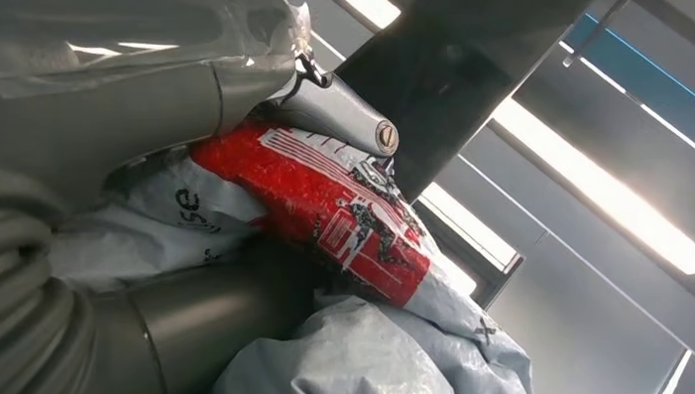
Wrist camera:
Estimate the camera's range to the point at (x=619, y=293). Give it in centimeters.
around 178.1 cm
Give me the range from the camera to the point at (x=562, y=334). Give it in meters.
around 1.748 m
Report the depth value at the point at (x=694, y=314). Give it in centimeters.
around 177.7 cm
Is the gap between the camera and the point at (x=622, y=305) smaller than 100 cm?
nope
